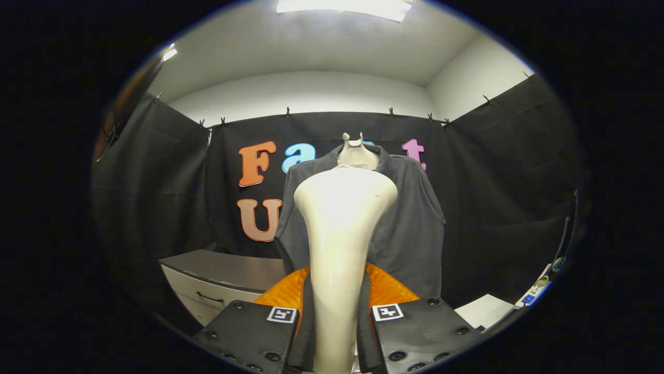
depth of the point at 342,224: 0.121 meters
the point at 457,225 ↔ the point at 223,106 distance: 2.870 meters
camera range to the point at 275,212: 1.053 meters
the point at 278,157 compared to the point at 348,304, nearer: The point at 348,304
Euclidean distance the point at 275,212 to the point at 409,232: 0.875 meters
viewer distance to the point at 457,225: 1.003 meters
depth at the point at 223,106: 1.535 meters
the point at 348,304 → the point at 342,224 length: 0.065 meters
